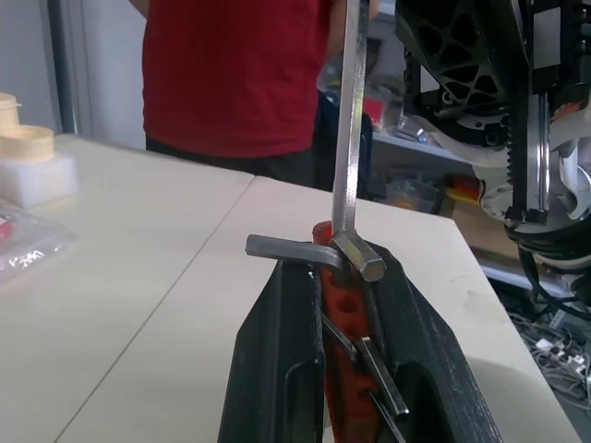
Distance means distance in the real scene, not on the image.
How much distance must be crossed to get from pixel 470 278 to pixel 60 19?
39.91 inches

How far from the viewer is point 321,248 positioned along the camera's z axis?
8.0 centimetres

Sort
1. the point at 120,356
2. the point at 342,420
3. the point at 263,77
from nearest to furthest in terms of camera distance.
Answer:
1. the point at 342,420
2. the point at 120,356
3. the point at 263,77

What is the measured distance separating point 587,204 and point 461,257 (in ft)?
1.16

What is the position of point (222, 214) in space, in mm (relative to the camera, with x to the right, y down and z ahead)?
(-107, -13, 525)

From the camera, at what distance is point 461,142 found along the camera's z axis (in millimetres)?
151

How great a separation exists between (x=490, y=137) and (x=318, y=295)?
0.11 m

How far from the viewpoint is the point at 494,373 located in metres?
0.35

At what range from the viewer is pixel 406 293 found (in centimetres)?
7.1

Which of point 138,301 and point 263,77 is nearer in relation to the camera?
point 138,301

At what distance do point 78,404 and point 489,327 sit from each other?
0.40m

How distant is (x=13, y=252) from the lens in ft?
1.08

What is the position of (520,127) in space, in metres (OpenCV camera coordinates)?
(0.066, -0.028, 0.107)

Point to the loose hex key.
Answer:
(350, 120)

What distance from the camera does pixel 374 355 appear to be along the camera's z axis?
0.208 ft

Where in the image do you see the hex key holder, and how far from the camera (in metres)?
[338, 305], 0.076 metres

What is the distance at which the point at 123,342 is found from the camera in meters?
0.29

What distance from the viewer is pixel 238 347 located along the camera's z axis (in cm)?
6.4

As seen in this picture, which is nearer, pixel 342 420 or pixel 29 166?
pixel 342 420
